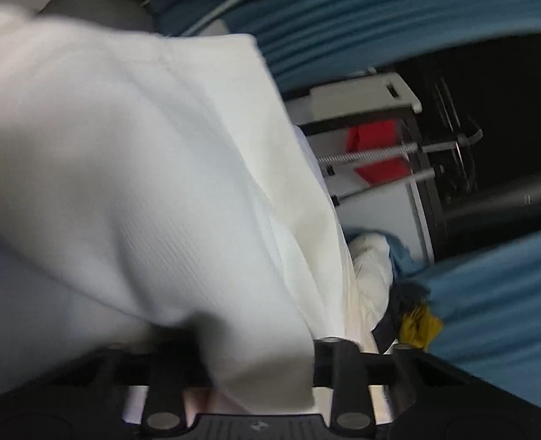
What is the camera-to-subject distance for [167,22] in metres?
1.500

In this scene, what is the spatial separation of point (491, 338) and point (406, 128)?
4.090 ft

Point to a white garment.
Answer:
(116,171)

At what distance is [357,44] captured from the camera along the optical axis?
1354 millimetres

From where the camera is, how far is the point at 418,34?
1.227 metres

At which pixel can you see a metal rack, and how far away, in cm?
(440, 147), 113.7 cm

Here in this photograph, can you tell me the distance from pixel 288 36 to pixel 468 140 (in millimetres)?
974

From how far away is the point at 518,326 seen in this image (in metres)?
1.358

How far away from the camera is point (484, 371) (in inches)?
57.71

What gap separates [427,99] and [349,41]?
49.7 centimetres

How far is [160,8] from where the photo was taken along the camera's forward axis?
1492 millimetres

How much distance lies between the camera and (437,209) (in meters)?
1.511

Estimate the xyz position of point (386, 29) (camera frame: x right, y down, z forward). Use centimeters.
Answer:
(55.0, -91.5, 128.4)

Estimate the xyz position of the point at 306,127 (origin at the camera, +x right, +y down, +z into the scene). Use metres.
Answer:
(0.122, -0.317, 1.076)

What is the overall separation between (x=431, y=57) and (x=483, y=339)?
1545mm

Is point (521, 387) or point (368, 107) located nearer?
point (368, 107)

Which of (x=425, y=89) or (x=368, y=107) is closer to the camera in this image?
(x=368, y=107)

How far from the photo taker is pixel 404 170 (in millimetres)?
1386
